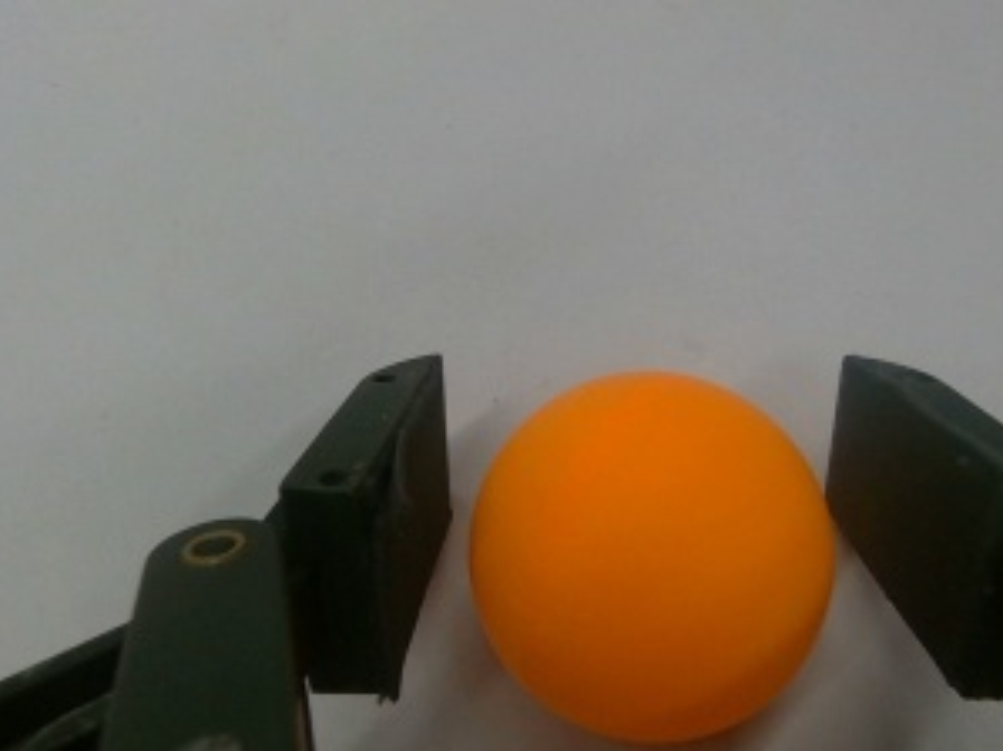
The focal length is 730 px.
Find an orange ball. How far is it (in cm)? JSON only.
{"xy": [652, 554], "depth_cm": 7.0}
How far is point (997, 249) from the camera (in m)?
0.132
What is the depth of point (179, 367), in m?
0.120
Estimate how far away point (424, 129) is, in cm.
14.7
